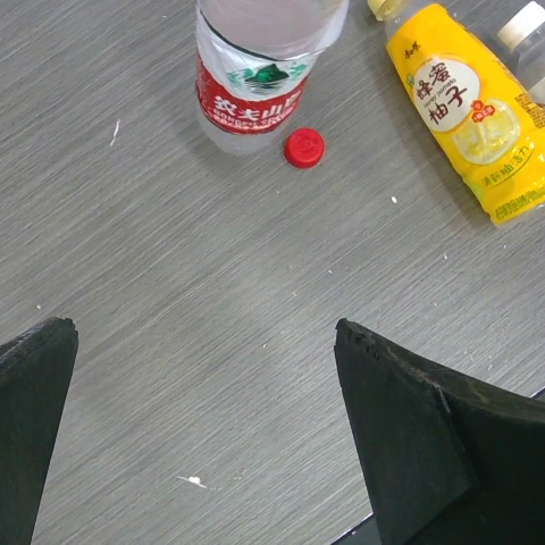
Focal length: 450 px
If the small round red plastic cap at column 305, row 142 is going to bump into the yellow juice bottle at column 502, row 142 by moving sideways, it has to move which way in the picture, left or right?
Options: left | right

right

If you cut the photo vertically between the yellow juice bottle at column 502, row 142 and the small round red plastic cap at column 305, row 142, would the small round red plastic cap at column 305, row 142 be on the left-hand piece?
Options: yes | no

yes

